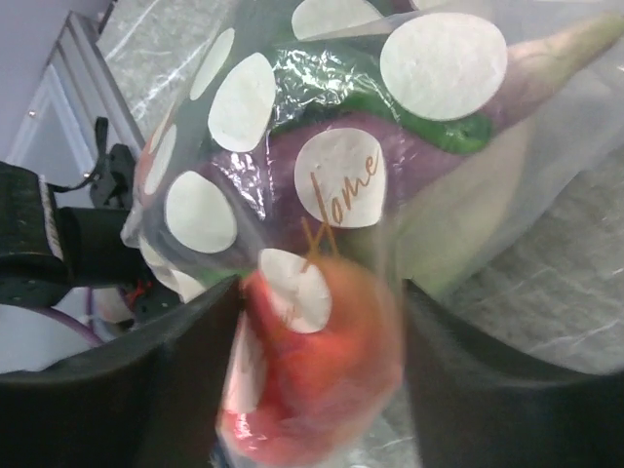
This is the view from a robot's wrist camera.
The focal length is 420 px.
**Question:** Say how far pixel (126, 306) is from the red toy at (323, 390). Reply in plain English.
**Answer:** Approximately 12.0 inches.

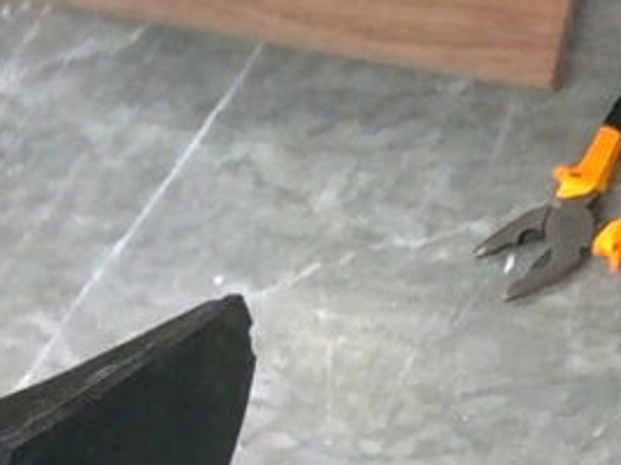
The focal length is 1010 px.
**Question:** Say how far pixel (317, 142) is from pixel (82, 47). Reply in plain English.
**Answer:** Approximately 5.1 inches.

